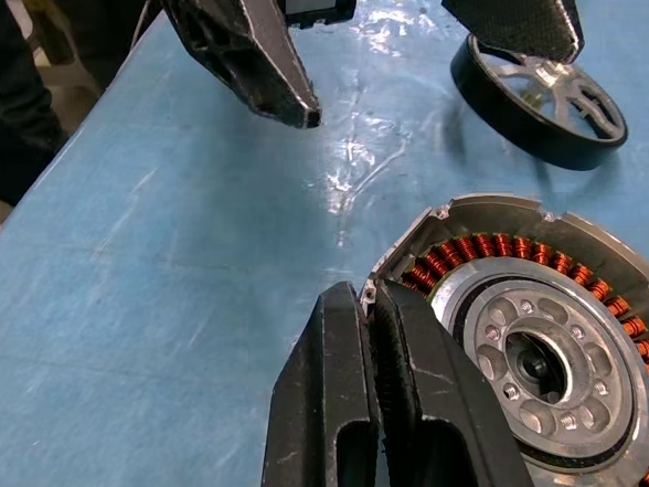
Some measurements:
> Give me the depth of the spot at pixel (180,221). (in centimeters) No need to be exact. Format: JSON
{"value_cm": 18}
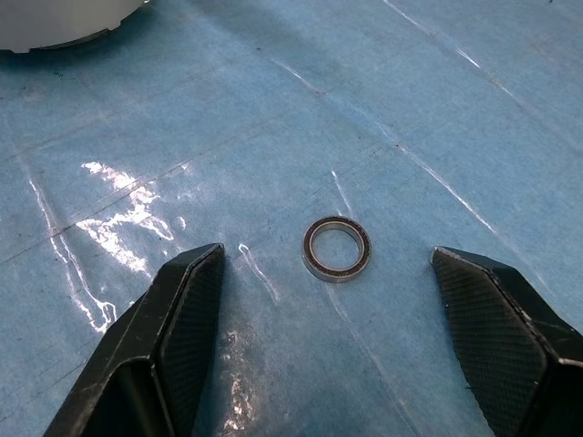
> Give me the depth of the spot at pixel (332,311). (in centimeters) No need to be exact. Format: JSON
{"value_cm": 10}
